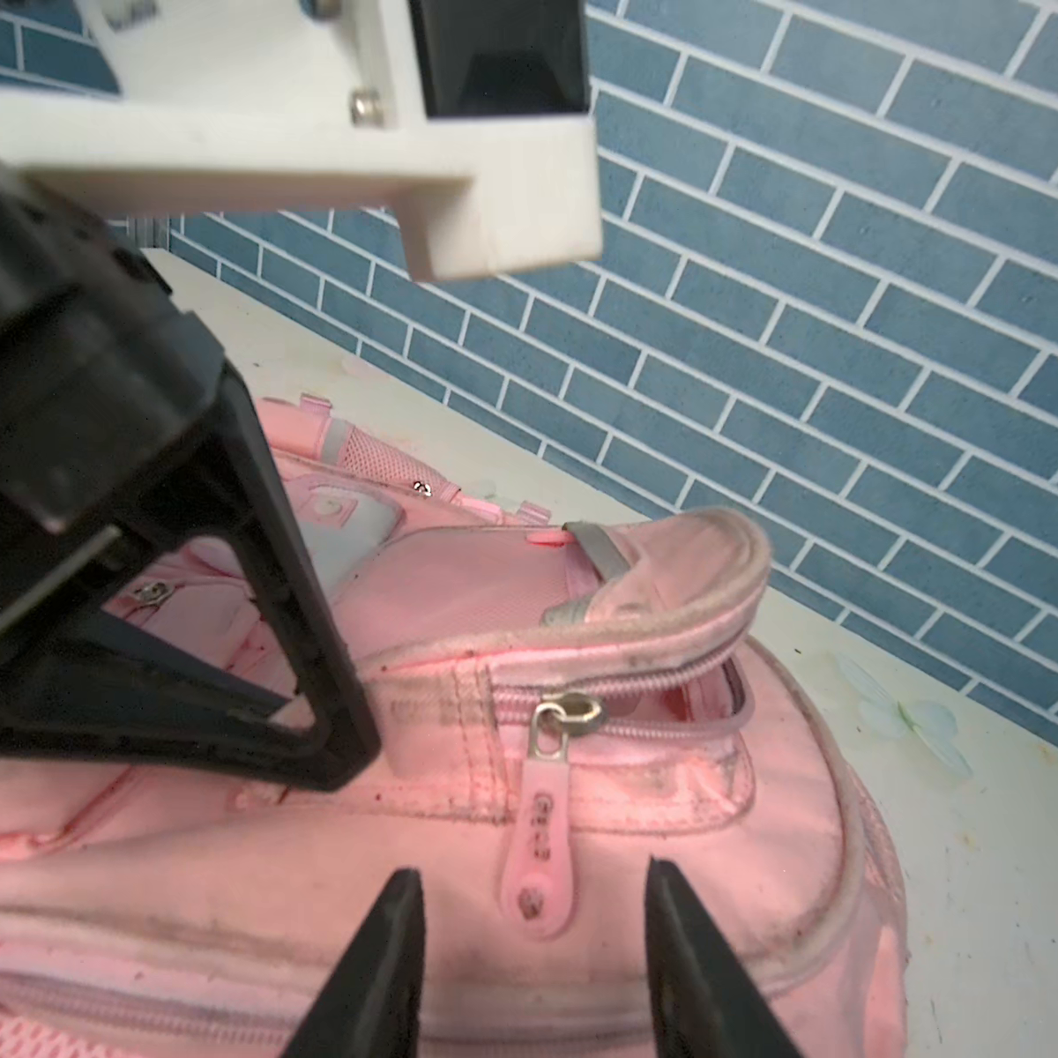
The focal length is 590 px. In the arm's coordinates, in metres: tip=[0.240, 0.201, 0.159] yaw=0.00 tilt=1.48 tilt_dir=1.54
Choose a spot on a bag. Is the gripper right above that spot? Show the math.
Bag: at (131, 905)
Going straight down, the gripper lands at: (482, 962)
Gap right in the image ~ -0.062 m
Gap up in the image ~ 0.006 m
Image right, in the arm's axes = (cos(yaw), sin(yaw)) = (cos(0.00), sin(0.00)) = (1.000, 0.000)
Image up, in the arm's axes = (-sin(yaw), cos(yaw)) = (0.000, 1.000)
Move = gap right * image right + gap up * image up = -0.062 * (1.000, 0.000) + 0.006 * (0.000, 1.000) = (-0.062, 0.006) m
New position = tip + move = (0.240, 0.201) + (-0.062, 0.006) = (0.178, 0.207) m
Length of the move = sqrt((-0.062)**2 + 0.006**2) = 0.062 m
Lined up (within 0.02 m)? 0.062 >= 0.02, so no
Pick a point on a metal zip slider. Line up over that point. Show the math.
Metal zip slider: at (537, 887)
Going straight down, the gripper lands at: (482, 962)
Gap right in the image ~ 0.008 m
Gap up in the image ~ 0.012 m
Image right, in the arm's axes = (cos(yaw), sin(yaw)) = (cos(0.00), sin(0.00)) = (1.000, 0.000)
Image up, in the arm's axes = (-sin(yaw), cos(yaw)) = (0.000, 1.000)
Move = gap right * image right + gap up * image up = 0.008 * (1.000, 0.000) + 0.012 * (0.000, 1.000) = (0.008, 0.012) m
New position = tip + move = (0.240, 0.201) + (0.008, 0.012) = (0.248, 0.213) m
Length of the move = sqrt(0.008**2 + 0.012**2) = 0.014 m
Lined up to begin with (within 0.02 m)? 0.014 < 0.02, so yes
